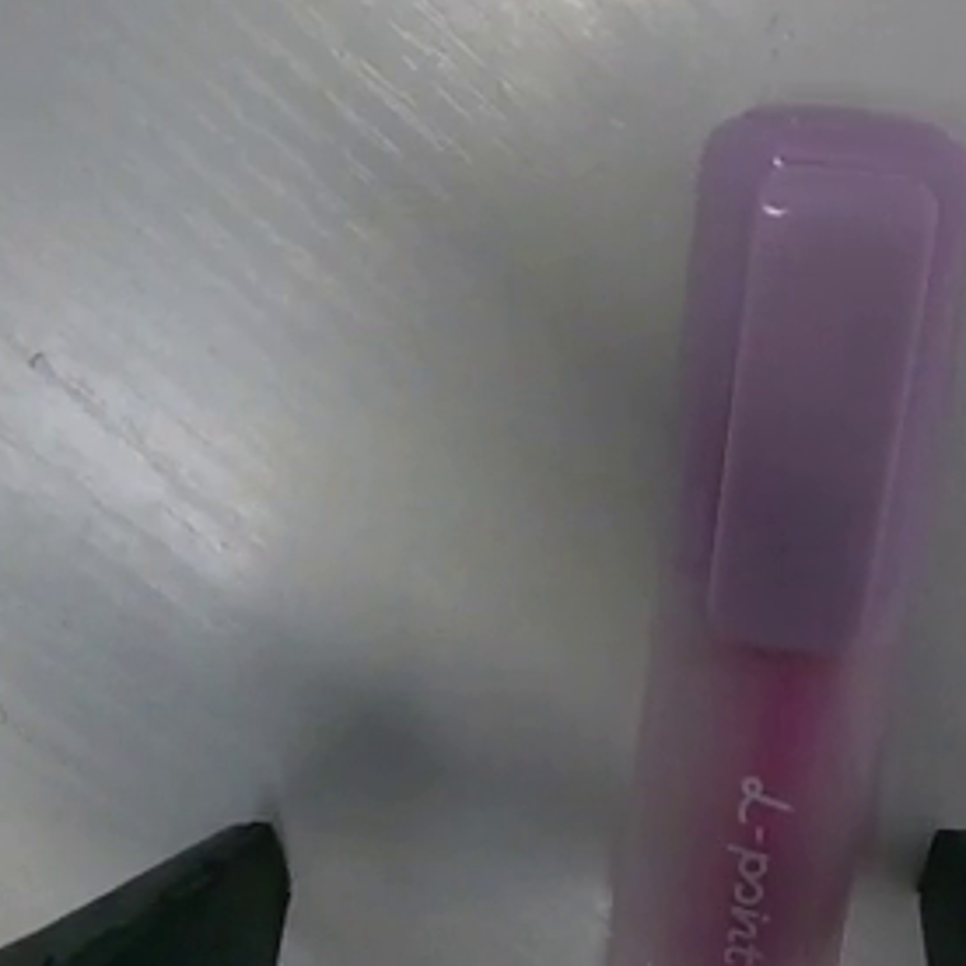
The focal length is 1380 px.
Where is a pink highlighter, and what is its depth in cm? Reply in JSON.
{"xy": [834, 215], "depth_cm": 11.6}
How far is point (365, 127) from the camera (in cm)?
12.2
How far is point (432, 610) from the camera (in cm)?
13.9
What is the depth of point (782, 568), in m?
0.125
